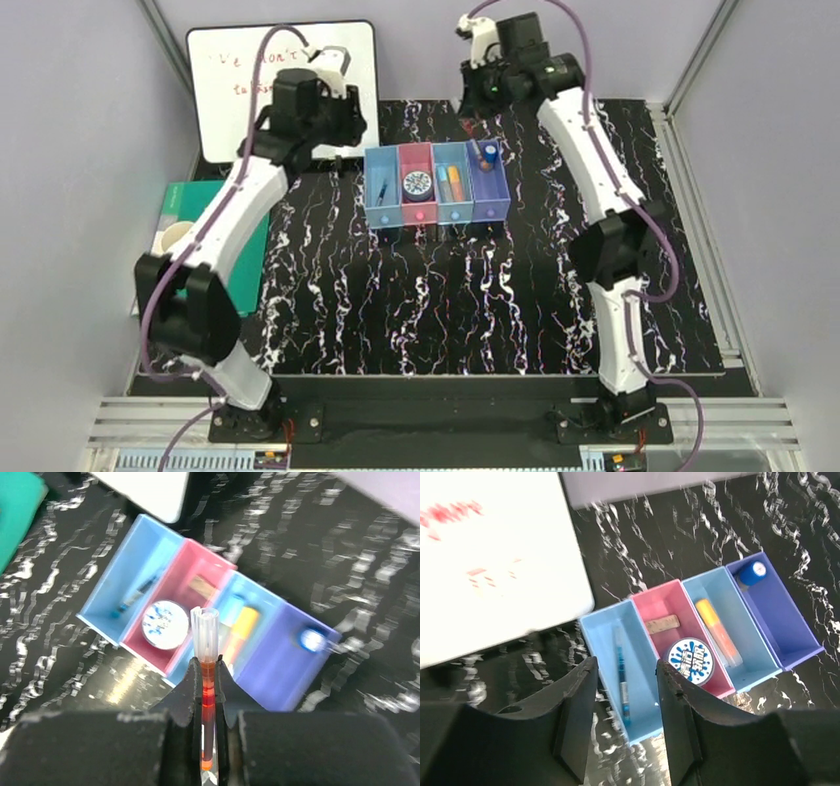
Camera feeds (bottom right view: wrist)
[request] Is the whiteboard at pixel (486, 557) at a distance of less than 50 cm from the tips of the gripper fingers?
[reply] Yes.
